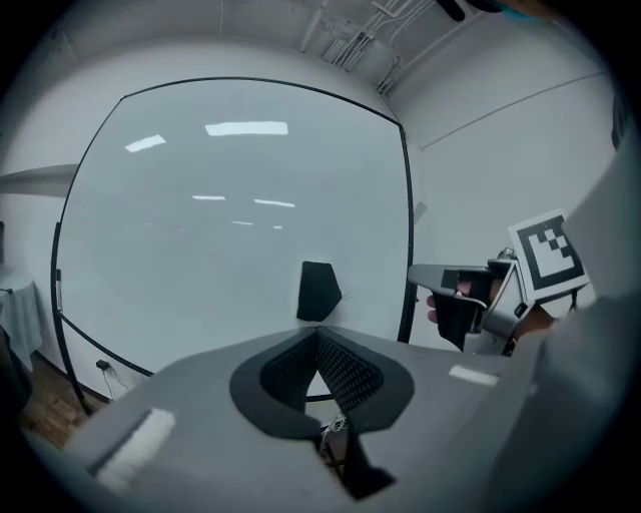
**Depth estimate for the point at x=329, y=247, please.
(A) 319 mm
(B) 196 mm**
A

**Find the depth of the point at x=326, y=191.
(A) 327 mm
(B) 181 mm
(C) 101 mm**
A

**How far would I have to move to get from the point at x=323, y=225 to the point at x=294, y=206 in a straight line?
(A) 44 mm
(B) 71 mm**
B

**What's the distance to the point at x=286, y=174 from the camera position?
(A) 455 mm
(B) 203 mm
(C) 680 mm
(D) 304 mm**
D

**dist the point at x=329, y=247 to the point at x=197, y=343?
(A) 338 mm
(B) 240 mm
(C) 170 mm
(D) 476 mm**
A

